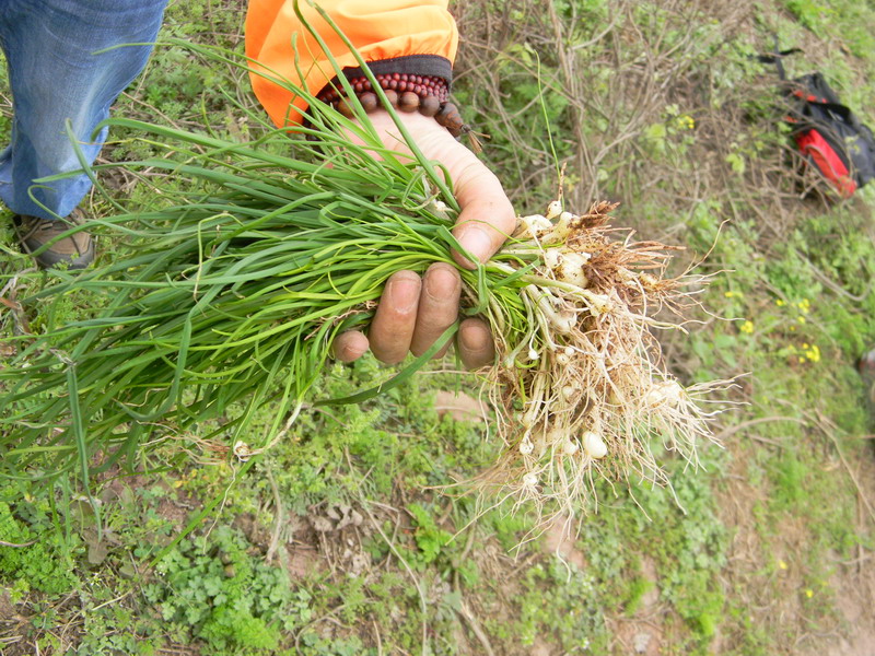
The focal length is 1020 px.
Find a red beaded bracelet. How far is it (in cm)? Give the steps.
Location: (401, 97)
Endpoints: (323, 89), (455, 106)
Size in the image = √((455 − 323)² + (106 − 89)²) = 133 px
Real size ≈ 7.2 cm
Distance from the camera = focal length × real size / size in the image = 1020 × 7.2 / 133 = 55.2 cm
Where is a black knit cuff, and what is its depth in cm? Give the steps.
Location: (403, 67)
Endpoints: (323, 88), (452, 65)
Size in the image = √((452 − 323)² + (88 − 65)²) = 131 px
Real size ≈ 7.0 cm
Distance from the camera = focal length × real size / size in the image = 1020 × 7.0 / 131 = 54.5 cm
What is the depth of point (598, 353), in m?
0.508
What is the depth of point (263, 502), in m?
0.675
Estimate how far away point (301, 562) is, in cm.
68.2
